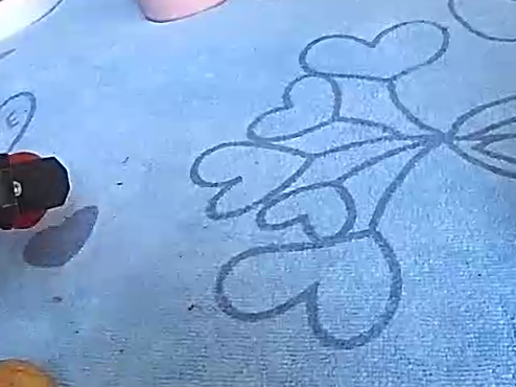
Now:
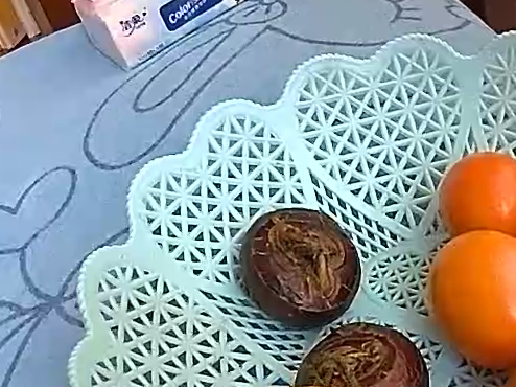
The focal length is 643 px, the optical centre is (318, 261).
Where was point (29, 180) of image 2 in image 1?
[386, 23]
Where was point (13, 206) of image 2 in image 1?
[368, 40]
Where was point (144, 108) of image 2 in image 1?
out of view
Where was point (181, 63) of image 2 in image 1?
out of view
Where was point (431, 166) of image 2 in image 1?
out of view
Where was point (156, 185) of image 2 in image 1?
out of view
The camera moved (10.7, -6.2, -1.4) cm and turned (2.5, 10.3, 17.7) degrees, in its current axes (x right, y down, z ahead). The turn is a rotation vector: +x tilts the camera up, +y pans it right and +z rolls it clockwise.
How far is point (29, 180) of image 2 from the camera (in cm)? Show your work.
Match in image 1: (386, 23)
Lens distortion: too large to triangulate
Depth by eye ≈ 34.9 cm
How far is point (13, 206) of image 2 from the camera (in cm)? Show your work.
Match in image 1: (368, 40)
Lens distortion: too large to triangulate
Depth by eye ≈ 33.4 cm
